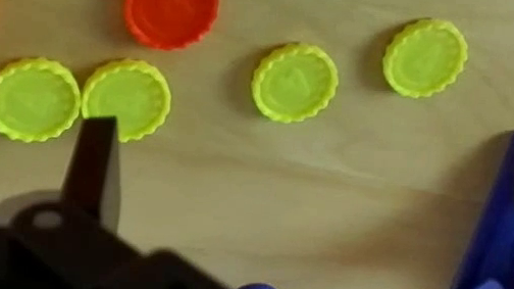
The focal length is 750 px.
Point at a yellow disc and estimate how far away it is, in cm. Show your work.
Location: (294, 82)
Edges: (253, 96), (335, 69)
Apparent size = sqrt((335 - 253)^2 + (96 - 69)^2) = 86 px
Physical size ≈ 3.2 cm
Depth = focal length * physical size / apparent size = 750 * 3.2 / 86 = 27.9 cm
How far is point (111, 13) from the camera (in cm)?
25.4
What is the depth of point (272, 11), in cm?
26.5
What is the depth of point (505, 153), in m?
0.32
